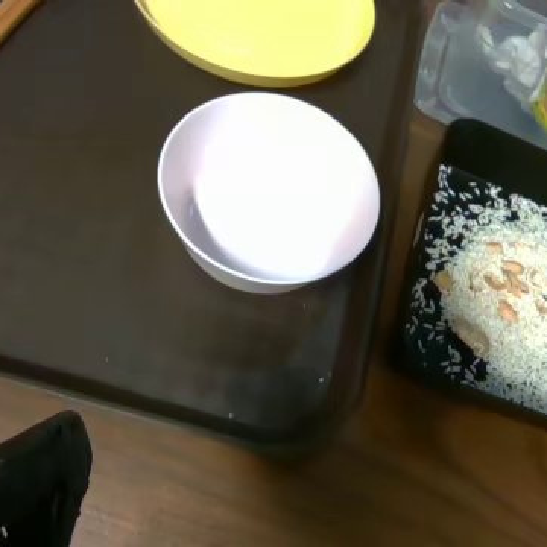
[request] What planar nudge makes the fingers point straight at the yellow plate at (268,43), in centimeters? Round it.
[reply] 4 left, 7 up
[request] Estimate the camera's range to the yellow plate at (268,43). Use centimeters. Round it. Just the number.
[reply] 37
[request] Sideways move to line up with the black tray at (17,266), please. Use centimeters. Round it.
[reply] 16 left
[request] Quick one: depth of the black tray at (17,266), in centimeters? Round it. Just the number.
[reply] 26
